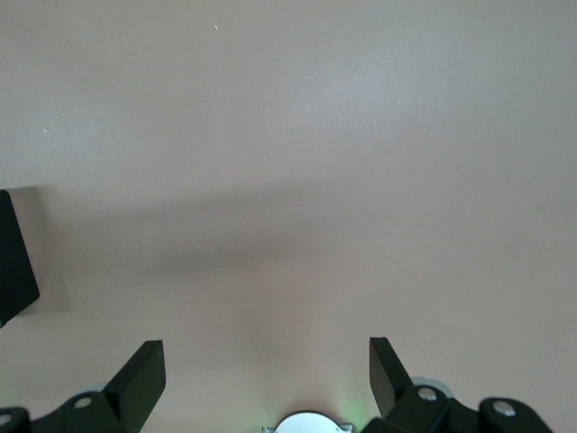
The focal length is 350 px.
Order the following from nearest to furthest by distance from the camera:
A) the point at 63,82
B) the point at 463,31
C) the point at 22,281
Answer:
the point at 463,31, the point at 63,82, the point at 22,281

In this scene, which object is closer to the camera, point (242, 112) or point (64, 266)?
point (242, 112)

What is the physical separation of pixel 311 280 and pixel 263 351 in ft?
0.586

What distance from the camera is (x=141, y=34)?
0.568 m

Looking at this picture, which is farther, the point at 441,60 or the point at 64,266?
the point at 64,266

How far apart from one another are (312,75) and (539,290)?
0.555 metres

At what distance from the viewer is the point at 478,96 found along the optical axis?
55.8cm

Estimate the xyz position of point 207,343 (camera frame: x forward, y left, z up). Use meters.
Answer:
(0.690, 0.164, -0.248)

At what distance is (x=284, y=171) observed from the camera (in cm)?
60.5

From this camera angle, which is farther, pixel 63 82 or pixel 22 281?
pixel 22 281

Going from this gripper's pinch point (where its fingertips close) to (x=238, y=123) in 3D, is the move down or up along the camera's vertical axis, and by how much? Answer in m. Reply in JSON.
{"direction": "up", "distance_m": 0.220}

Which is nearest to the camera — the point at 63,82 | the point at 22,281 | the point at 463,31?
the point at 463,31

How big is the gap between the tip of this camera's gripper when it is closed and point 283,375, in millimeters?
591

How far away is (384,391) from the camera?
0.414ft

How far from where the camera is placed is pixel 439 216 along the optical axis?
60.6 cm

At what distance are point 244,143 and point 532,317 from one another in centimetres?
60.9

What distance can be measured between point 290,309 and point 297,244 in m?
0.130

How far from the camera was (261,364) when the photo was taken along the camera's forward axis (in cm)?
69.3

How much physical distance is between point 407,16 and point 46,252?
0.765 m

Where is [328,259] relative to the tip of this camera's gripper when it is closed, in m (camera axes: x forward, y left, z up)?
(0.471, -0.080, -0.015)

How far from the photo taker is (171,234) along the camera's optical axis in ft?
2.109

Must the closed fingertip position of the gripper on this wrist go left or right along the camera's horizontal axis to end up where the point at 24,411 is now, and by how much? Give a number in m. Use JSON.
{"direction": "left", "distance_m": 0.066}

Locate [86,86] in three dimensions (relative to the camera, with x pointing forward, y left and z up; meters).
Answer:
(0.591, 0.350, 0.226)

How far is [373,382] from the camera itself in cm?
14.4

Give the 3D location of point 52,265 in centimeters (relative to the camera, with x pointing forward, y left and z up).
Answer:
(67.2, 46.3, -9.3)

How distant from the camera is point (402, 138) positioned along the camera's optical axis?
0.580m

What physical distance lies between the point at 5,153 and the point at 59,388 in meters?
0.493
